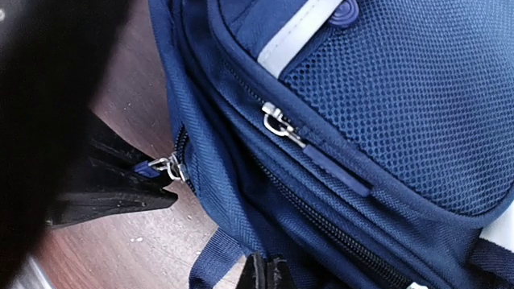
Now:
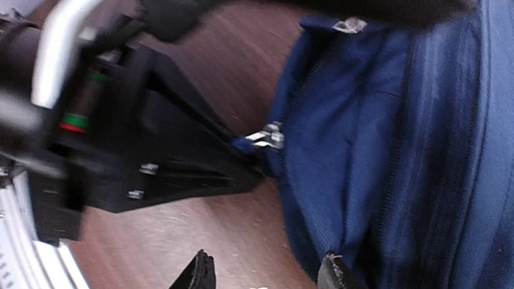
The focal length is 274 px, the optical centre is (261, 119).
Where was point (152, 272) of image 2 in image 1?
[66, 233]
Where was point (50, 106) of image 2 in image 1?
out of view
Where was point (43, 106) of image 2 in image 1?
out of view
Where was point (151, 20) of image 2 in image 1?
moved
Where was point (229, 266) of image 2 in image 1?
[113, 220]
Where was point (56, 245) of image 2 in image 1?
moved
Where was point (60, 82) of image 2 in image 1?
out of view
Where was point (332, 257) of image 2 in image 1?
on the gripper
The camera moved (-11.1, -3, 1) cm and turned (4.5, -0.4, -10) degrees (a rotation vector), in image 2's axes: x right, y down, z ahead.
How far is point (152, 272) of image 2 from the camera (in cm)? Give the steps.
In image 1: (66, 233)
Lens distortion: too large to triangulate
Depth ~ 17.4 cm
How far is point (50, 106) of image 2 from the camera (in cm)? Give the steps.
In image 1: out of view, so can't triangulate
Depth ~ 6.5 cm
